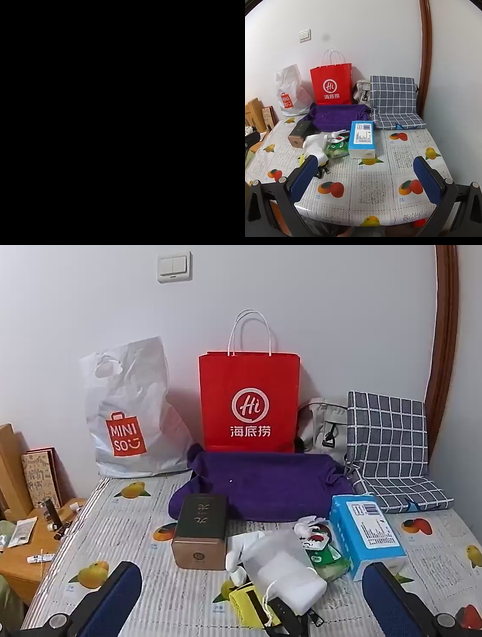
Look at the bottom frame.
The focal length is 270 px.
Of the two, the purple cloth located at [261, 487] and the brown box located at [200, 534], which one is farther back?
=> purple cloth
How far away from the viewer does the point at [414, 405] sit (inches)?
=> 23.9
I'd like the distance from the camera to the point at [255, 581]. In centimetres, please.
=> 30.2
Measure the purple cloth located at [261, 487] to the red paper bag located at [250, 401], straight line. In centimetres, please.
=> 19.9
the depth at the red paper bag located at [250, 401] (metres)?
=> 0.610
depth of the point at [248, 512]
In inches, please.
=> 18.5
